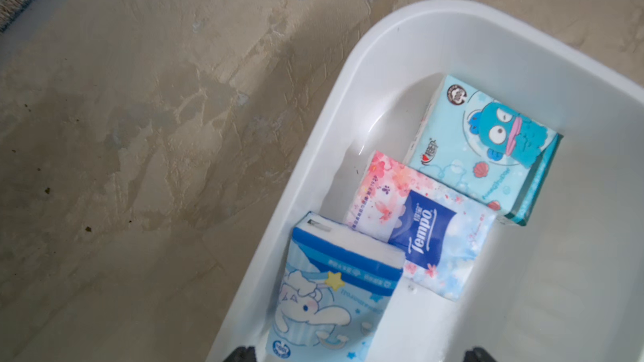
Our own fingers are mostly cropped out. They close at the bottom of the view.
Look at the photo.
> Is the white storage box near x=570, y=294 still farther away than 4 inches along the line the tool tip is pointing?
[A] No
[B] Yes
A
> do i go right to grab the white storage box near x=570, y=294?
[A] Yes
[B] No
A
